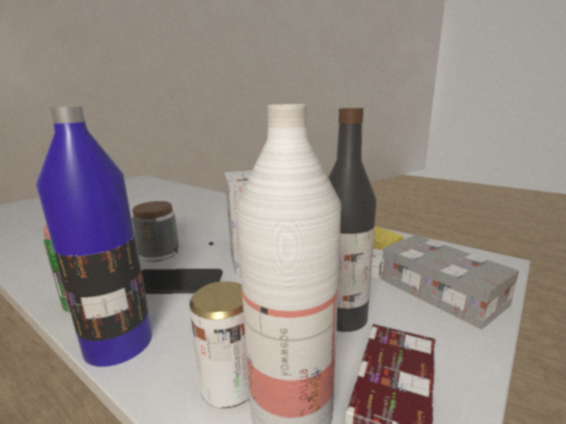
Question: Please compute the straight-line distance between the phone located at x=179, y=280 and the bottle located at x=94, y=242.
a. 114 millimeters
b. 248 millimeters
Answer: b

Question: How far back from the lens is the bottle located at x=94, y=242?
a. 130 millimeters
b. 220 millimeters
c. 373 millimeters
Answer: c

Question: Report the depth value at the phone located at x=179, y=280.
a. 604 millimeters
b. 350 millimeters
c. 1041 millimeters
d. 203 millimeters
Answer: a

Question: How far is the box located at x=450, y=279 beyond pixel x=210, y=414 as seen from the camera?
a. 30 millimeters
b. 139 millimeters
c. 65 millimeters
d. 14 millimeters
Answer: b

